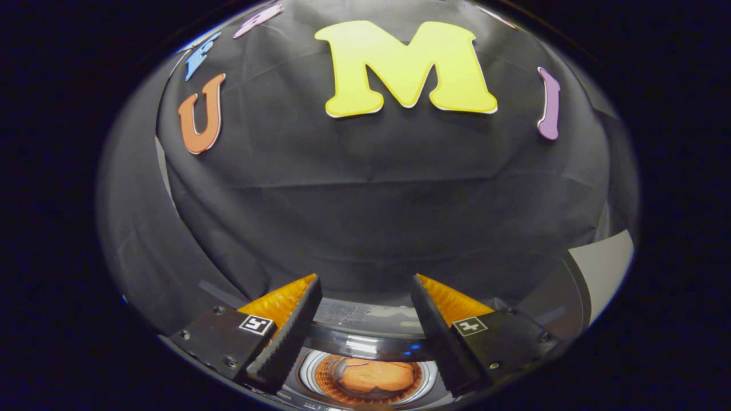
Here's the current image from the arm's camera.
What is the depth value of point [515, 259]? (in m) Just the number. 0.396
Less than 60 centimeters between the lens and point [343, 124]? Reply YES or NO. YES.
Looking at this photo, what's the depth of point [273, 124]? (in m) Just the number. 0.310
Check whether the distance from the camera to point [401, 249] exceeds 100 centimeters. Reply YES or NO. NO.
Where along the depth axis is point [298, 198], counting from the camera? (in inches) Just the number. 15.6
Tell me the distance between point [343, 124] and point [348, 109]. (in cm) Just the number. 3.5
